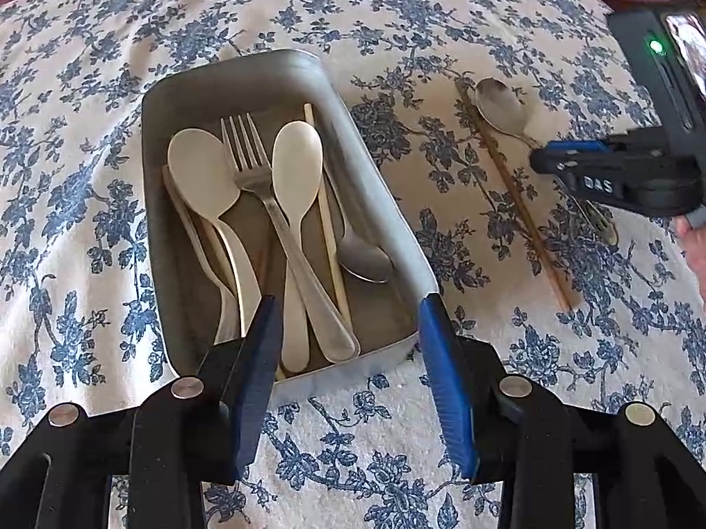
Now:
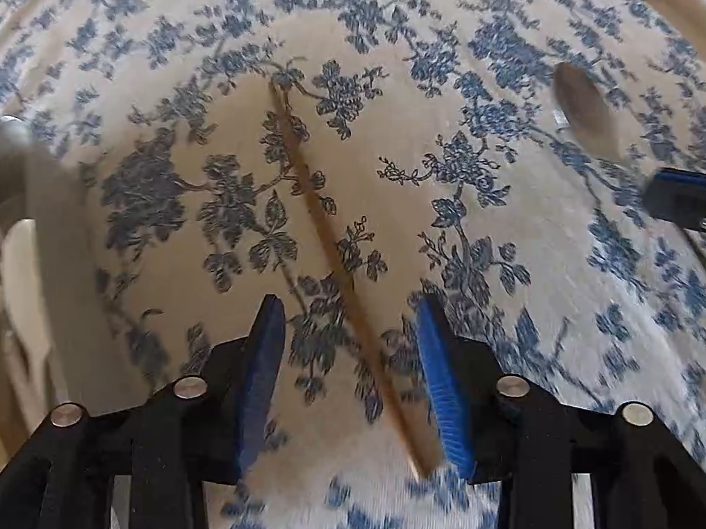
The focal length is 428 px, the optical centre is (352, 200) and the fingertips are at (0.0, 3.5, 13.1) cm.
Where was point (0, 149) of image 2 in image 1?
[273, 71]
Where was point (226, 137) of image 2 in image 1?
[431, 108]
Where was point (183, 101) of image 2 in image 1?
[394, 80]
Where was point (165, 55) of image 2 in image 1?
[371, 48]
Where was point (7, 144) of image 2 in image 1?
[283, 68]
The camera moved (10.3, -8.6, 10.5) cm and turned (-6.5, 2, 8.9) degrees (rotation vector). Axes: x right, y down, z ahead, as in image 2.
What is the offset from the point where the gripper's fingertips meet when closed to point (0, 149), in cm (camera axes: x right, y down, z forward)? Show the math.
Same point in image 1: (273, 71)
Lens distortion: too large to triangulate
Depth by eye ≈ 16.7 cm
Right of the camera ≈ -18.5 cm
Down from the camera ≈ -2.7 cm
From the fingertips = (right, down, depth) − fingertips = (-18.5, -2.7, 16.7) − (0.0, 3.5, 13.1) = (-18.5, -6.2, 3.6) cm
Would closing now pinch that exact spot? no
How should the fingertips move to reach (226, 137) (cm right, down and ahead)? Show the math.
Same point in image 1: (431, 108)
Lens distortion: small
Without the rotation = (431, 108) rotated by (6.5, -2, -8.9) degrees = (399, 46)
Shift in x = 399 − 226 = 173 px
Pixels from centre = 399 − 352 = 47 px
Depth = (focal length × move right − pixels from centre × move ahead) / shift = (428 × 10.3 − 47 × 10.5) / 173 = (4408.4 − 493.5) / 173 = 3914.9 / 173 = 22.6 cm
Right of the camera ≈ -6.9 cm
Down from the camera ≈ -3.5 cm
From the fingertips = (right, down, depth) − fingertips = (-6.9, -3.5, 22.6) − (0.0, 3.5, 13.1) = (-6.9, -7.0, 9.5) cm
Would closing now pinch that exact spot? no
